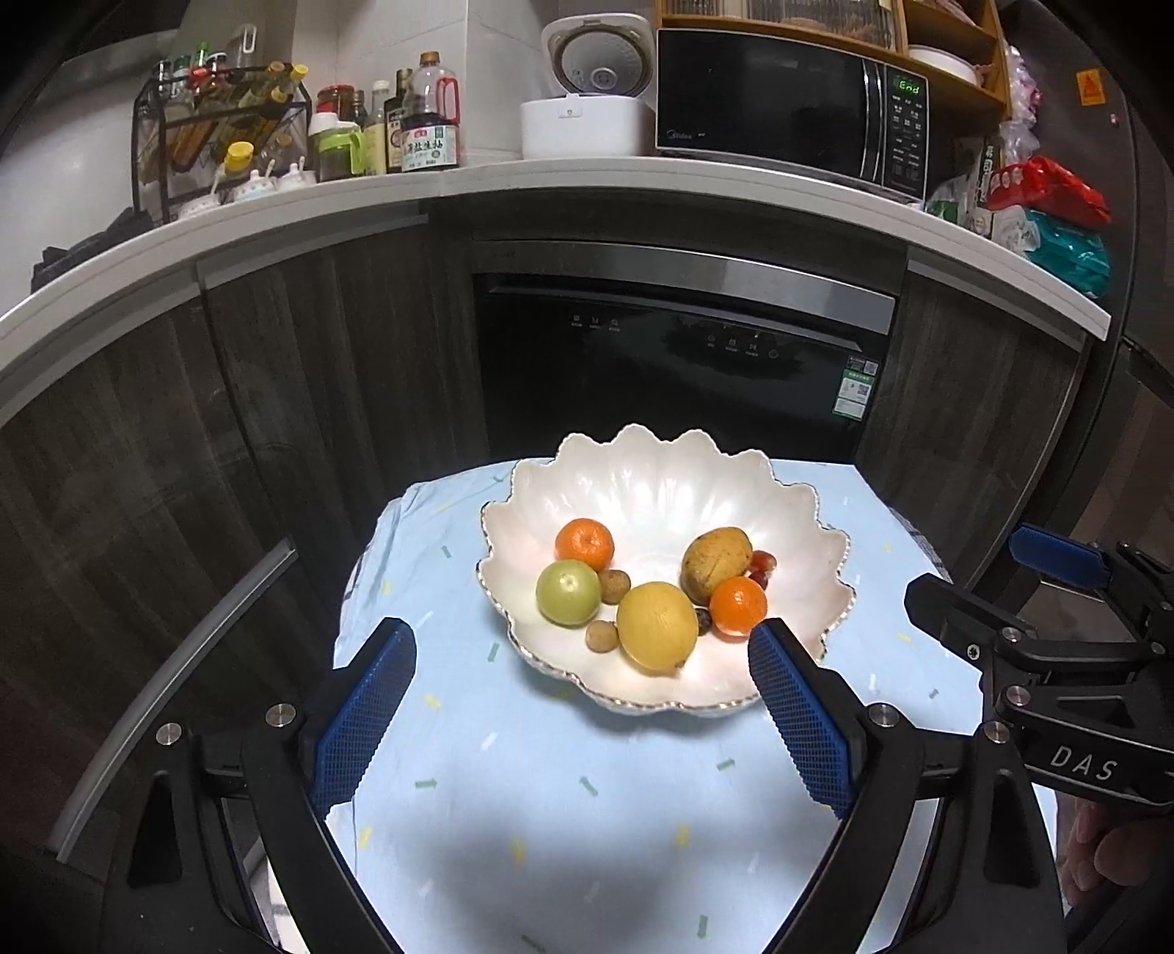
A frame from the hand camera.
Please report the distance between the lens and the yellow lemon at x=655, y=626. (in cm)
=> 27 centimeters.
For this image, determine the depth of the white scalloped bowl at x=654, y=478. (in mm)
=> 428 millimeters.
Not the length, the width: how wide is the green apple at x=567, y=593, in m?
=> 0.05 meters.
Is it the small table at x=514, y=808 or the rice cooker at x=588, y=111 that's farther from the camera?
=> The rice cooker.
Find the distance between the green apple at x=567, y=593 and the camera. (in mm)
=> 308 millimeters.
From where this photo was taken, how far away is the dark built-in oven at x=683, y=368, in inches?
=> 23 inches.
